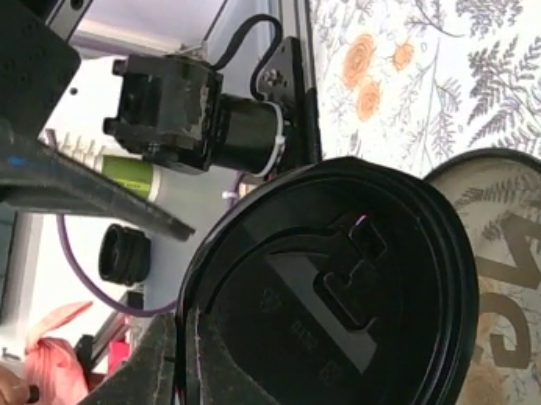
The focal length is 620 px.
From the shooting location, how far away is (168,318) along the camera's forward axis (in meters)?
0.135

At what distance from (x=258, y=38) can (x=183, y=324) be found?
567 mm

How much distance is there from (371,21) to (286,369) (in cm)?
34.9

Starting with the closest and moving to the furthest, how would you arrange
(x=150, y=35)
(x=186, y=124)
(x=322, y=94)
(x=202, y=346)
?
(x=202, y=346)
(x=186, y=124)
(x=322, y=94)
(x=150, y=35)

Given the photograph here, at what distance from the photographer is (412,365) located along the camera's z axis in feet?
0.534

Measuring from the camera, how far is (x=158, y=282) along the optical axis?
0.856 m

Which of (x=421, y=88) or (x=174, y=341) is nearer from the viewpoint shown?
(x=174, y=341)

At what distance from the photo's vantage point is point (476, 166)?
195 mm

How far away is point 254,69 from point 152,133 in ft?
0.742

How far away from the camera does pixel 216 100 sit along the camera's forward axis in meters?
0.499

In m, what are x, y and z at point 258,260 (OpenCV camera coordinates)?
(-0.003, 0.015, 0.160)

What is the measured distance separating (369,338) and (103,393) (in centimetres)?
9.4

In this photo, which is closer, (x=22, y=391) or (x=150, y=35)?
(x=150, y=35)

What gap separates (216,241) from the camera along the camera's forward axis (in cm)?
15.1

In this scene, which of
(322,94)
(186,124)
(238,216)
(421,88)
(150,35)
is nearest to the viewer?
(238,216)

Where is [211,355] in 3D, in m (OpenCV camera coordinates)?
(-0.011, 0.028, 0.109)

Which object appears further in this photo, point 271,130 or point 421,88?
point 271,130

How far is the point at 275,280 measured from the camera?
0.530ft

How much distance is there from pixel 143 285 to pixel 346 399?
31.23 inches

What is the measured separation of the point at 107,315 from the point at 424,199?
1032 millimetres

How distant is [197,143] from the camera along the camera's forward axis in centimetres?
47.8

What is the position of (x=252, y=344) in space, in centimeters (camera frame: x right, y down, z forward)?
(-0.5, 3.6, 15.6)

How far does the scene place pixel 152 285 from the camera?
2.882ft
